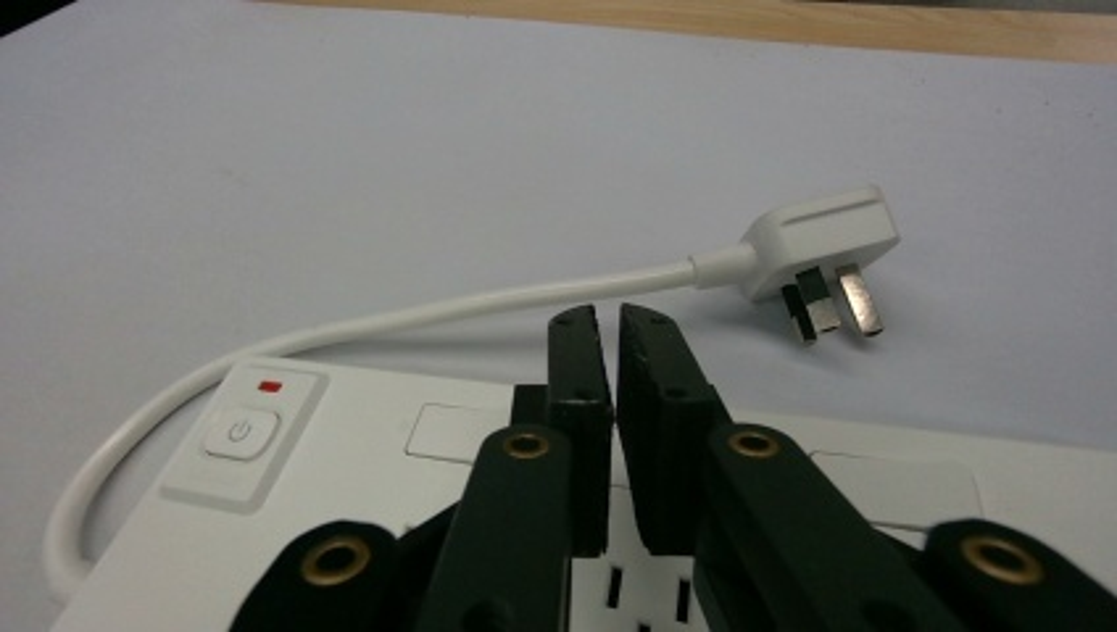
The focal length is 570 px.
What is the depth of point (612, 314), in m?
0.182
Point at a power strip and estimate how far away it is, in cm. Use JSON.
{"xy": [322, 443], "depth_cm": 13.6}
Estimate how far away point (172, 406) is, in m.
0.179
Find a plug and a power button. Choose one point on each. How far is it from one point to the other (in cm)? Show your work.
Plug: pixel (807, 246), depth: about 14.7 cm
Power button: pixel (243, 427), depth: about 14.1 cm
Difference across the image: about 14.9 cm
Depth difference = 14.7 - 14.1 = 0.6 cm
Distance = sqrt(difference across the image^2 + depth difference^2) = sqrt(14.9^2 + 0.6^2) = 14.9 cm
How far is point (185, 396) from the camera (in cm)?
18.1
